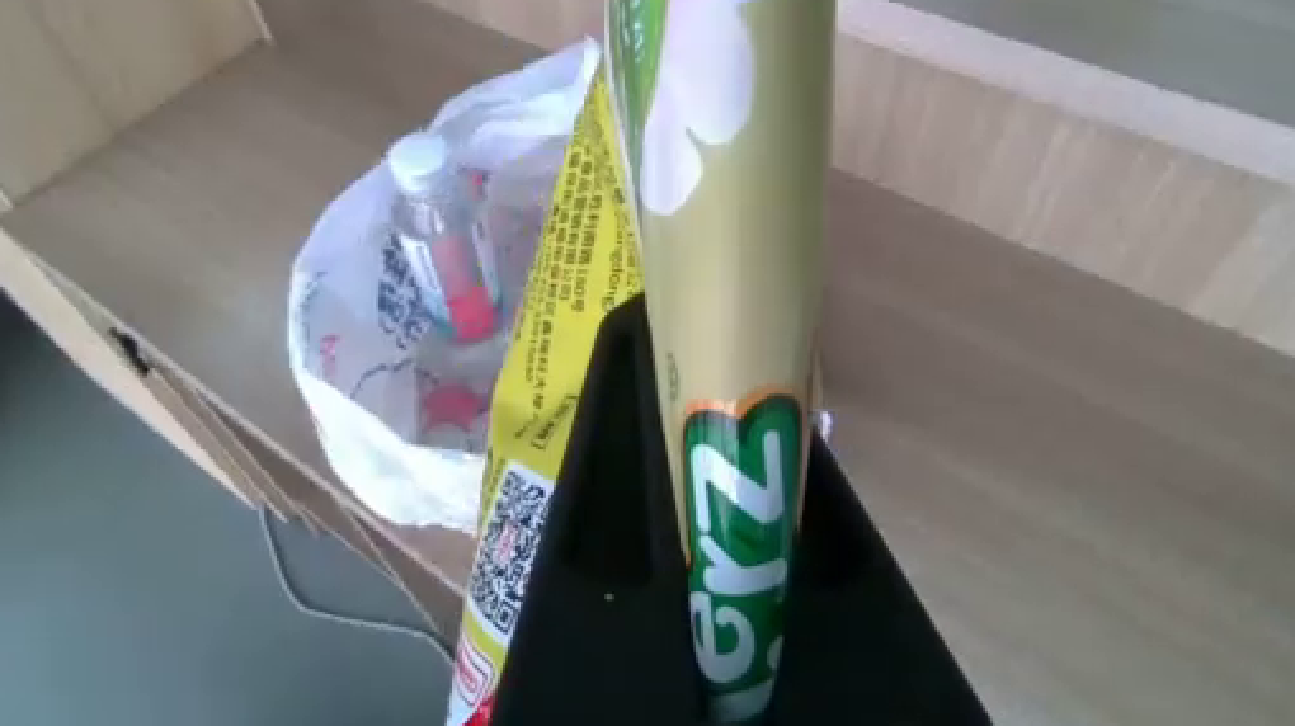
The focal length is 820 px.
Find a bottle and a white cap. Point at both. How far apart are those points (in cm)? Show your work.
Bottle: at (448, 252), depth ~ 53.0 cm
White cap: at (415, 158), depth ~ 48.5 cm
Offset in the image plane ~ 5.0 cm
Depth offset = 53.0 - 48.5 = 4.5 cm
Distance = sqrt(offset in the image plane**2 + depth offset**2) = sqrt(5.0**2 + 4.5**2) = 6.7 cm
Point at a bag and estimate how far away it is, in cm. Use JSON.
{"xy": [354, 310], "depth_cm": 52.4}
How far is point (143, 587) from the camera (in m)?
1.272
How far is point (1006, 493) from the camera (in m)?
0.547
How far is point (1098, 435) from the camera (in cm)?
56.5
